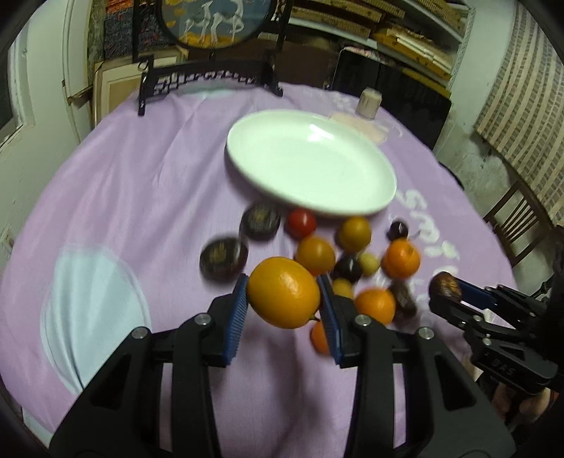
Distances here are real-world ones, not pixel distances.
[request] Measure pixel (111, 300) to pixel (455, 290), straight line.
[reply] It comes to 297 mm.
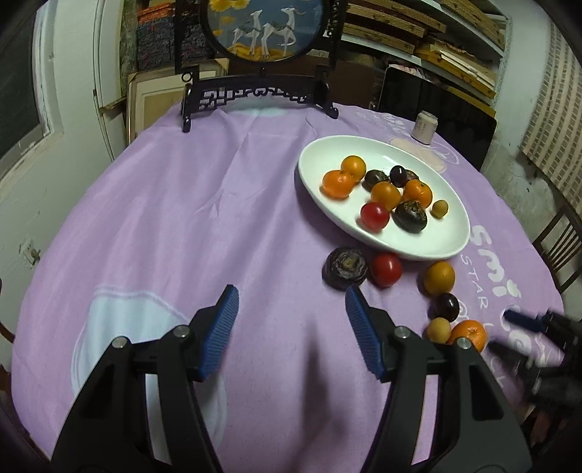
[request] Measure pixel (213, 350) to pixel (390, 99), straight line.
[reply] It comes to 1332 mm.
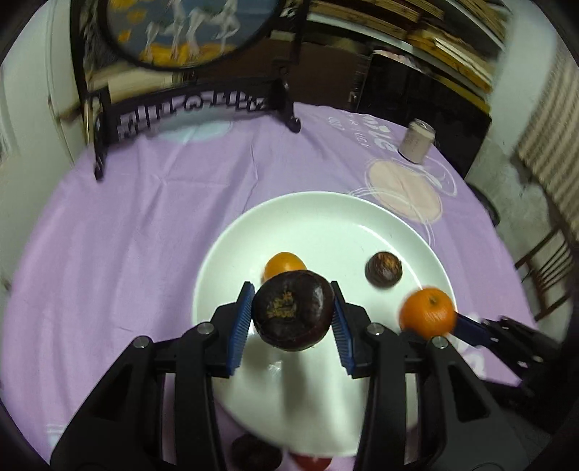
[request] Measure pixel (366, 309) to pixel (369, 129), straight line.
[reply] It comes to 445 mm.
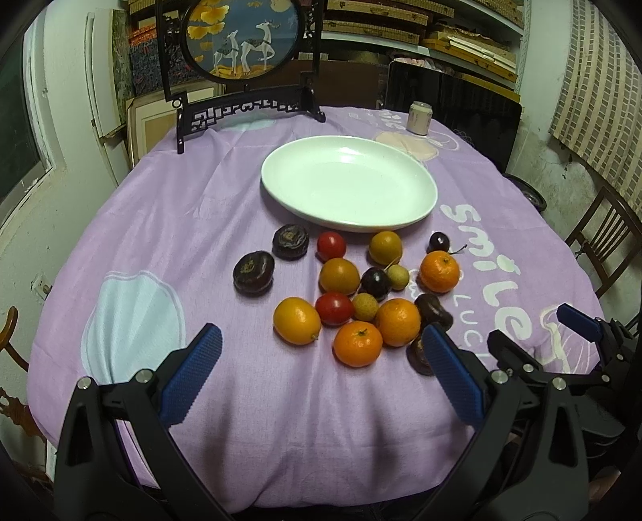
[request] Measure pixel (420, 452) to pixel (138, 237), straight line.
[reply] It comes to 387 mm.
